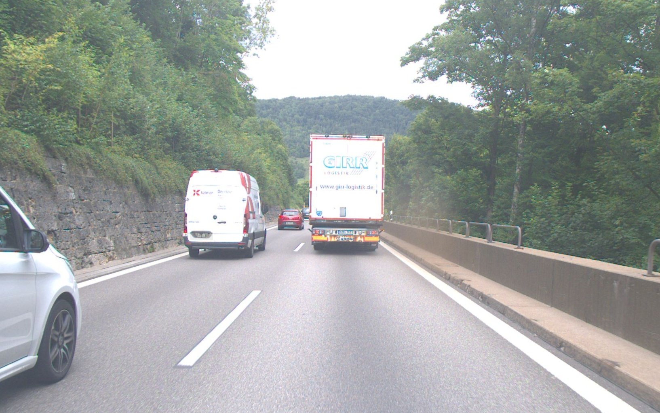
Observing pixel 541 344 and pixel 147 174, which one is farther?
pixel 147 174

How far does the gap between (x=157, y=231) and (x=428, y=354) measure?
17003 millimetres

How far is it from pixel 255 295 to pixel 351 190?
1041cm

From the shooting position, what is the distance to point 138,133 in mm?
23159

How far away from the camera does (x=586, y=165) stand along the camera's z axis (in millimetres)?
32526

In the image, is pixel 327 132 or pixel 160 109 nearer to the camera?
pixel 327 132

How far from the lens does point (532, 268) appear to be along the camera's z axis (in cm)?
1090

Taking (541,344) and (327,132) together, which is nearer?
(541,344)

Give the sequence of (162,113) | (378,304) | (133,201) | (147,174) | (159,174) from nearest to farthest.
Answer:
(378,304) → (133,201) → (147,174) → (159,174) → (162,113)

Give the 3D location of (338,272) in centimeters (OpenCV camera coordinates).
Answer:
(21, 154, 1603)

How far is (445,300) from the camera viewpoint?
11335 mm

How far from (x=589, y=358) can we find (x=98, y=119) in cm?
1549

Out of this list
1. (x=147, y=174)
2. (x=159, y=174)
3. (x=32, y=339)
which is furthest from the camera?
(x=159, y=174)

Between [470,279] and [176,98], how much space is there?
21079mm

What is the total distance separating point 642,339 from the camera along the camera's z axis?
6948 millimetres

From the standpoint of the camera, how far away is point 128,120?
2245 cm

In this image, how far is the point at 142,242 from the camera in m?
20.5

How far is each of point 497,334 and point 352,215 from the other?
13594 mm

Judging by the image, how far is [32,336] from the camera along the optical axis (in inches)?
205

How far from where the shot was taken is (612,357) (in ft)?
20.2

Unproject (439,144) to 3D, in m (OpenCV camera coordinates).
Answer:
(8.80, -4.77, 52.44)

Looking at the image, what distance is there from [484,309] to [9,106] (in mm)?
11222

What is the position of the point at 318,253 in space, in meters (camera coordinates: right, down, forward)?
(-0.42, 1.57, 23.20)
